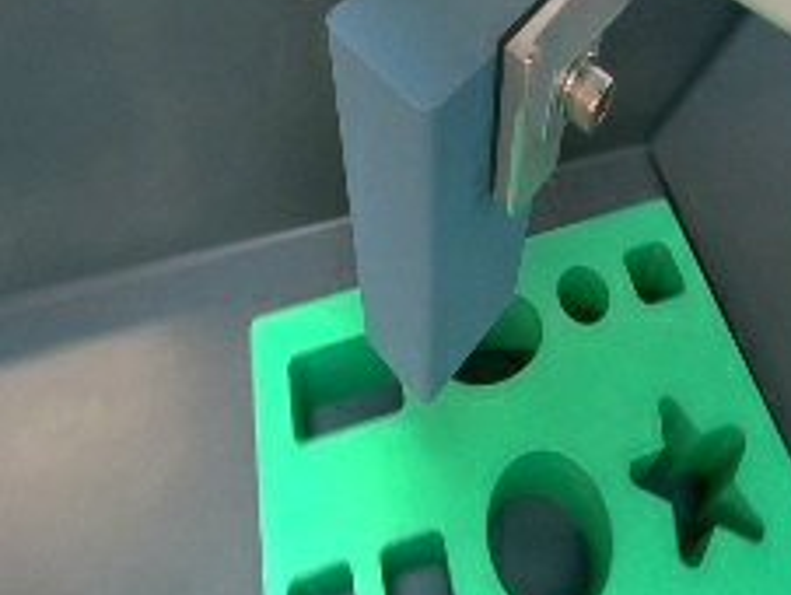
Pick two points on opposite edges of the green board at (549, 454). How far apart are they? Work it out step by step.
Physical size ≈ 23.3 cm
Edges: (261, 468), (782, 443)
Size in the image = √((782 − 261)² + (468 − 443)²) = 522 px
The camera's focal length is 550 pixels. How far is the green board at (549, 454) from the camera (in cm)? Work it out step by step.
Depth = focal length × physical size / size in the image = 550 × 23.3 / 522 = 24.5 cm
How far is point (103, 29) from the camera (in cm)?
27.4
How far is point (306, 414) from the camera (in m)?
0.286
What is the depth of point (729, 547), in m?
0.224
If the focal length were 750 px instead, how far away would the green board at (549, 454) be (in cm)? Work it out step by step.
Depth = focal length × physical size / size in the image = 750 × 23.3 / 522 = 33.5 cm
